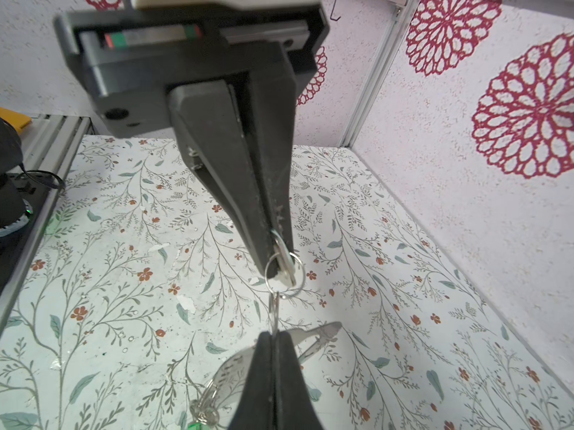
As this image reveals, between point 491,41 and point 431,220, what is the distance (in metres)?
0.351

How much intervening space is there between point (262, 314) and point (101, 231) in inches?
10.59

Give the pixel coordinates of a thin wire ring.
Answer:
(273, 311)

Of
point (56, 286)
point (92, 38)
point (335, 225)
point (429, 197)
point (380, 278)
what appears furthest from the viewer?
point (429, 197)

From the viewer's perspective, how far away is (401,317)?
0.396m

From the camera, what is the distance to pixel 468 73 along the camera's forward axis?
1.685 ft

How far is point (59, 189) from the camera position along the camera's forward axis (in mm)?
378

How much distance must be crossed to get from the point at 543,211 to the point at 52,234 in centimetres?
77.8

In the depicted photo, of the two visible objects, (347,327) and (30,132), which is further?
(30,132)

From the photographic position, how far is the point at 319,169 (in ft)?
2.115

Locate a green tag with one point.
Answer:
(200, 427)

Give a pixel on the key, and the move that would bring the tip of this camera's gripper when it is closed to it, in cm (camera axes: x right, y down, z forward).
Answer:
(283, 265), offset (0.4, -2.7, 1.1)

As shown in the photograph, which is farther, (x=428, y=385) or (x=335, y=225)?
(x=335, y=225)

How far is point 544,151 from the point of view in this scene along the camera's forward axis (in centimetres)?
42.4

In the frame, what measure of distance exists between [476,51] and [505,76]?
0.081 metres

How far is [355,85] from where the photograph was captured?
720 millimetres

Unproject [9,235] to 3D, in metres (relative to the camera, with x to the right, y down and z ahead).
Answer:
(-0.365, 0.025, 0.298)

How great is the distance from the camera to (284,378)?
0.071 meters

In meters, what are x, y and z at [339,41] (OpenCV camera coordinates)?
(0.134, -0.421, 0.618)

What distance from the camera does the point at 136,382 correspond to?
24.9 cm
